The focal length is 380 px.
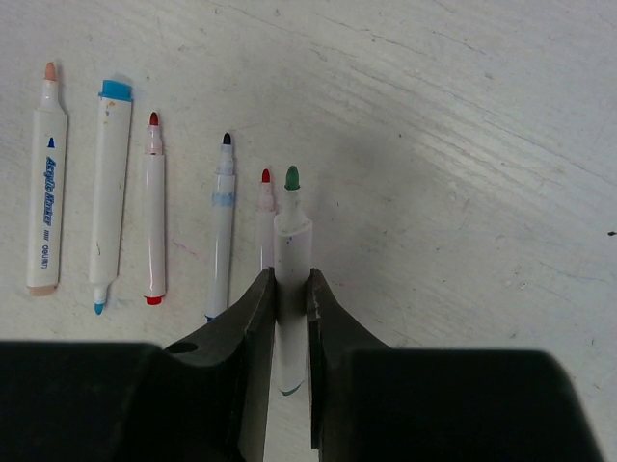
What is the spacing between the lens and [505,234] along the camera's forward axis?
15.1cm

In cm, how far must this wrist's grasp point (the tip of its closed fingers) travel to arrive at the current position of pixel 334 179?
4.4

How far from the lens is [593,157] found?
5.46 inches

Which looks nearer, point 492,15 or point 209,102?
point 492,15

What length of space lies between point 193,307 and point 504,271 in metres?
0.142

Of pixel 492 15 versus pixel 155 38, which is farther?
pixel 155 38

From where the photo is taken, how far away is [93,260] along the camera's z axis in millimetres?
175

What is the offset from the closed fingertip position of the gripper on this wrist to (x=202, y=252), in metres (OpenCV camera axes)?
(-0.043, -0.009, 0.028)

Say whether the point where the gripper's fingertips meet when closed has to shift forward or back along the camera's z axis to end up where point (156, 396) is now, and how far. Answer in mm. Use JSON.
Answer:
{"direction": "back", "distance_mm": 111}

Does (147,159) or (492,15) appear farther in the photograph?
(147,159)

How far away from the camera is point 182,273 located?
0.595 feet

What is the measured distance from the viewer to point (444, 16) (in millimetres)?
136

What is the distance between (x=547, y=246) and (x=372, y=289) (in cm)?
7.2

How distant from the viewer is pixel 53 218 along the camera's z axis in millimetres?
181

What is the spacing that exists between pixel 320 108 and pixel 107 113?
0.293 ft

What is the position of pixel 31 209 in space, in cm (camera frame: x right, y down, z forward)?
(-13.0, -1.3, 17.5)

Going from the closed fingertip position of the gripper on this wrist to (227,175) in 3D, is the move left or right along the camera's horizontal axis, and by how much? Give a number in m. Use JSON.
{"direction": "left", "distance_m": 0.028}

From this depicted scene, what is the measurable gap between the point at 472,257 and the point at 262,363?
102 millimetres

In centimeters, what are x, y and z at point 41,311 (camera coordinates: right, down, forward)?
(-14.5, 4.1, 20.3)

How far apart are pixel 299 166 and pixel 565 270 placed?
11.6 centimetres

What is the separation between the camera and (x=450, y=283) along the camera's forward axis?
160 mm

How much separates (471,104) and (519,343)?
0.102 meters

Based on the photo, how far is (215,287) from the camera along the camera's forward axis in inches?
6.88

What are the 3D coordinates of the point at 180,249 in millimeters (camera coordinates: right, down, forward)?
(-61, 6, 178)

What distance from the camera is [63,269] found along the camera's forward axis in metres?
0.194
